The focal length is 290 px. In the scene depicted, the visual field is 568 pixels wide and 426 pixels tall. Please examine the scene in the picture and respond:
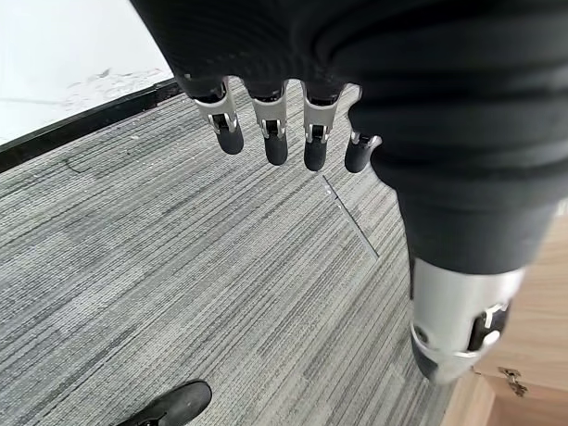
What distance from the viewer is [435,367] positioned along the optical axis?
0.276 ft

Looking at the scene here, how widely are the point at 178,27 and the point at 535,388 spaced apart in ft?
3.786

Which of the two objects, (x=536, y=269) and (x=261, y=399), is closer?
(x=261, y=399)

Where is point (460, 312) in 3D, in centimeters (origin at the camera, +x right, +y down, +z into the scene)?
(4.5, 2.5, 7.1)

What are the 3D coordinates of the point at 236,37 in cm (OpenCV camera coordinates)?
(-1.0, -3.9, 6.8)

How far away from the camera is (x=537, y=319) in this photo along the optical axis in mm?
715

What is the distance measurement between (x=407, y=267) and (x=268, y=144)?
0.861 m

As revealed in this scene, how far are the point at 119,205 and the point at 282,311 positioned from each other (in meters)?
0.397

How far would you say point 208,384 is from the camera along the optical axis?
21.21 inches

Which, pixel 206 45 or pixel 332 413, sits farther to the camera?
pixel 332 413

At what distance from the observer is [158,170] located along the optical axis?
597 millimetres

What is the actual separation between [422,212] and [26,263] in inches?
23.28

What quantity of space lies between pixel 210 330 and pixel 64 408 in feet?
0.790

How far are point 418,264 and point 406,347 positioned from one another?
0.904 metres

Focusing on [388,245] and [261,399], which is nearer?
[261,399]

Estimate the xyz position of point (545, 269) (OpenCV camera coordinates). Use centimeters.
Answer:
(63.6, 13.9, 67.6)

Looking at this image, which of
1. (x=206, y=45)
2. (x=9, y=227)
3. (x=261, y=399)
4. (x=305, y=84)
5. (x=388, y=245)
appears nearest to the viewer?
(x=206, y=45)

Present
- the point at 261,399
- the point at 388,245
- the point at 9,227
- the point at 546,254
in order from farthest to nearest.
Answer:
the point at 388,245 > the point at 546,254 > the point at 261,399 > the point at 9,227

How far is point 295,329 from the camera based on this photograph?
2.156 feet

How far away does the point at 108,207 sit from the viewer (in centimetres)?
53.8

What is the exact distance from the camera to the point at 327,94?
0.127m

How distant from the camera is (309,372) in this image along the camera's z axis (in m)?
0.649

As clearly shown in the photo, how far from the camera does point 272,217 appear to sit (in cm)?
70.4
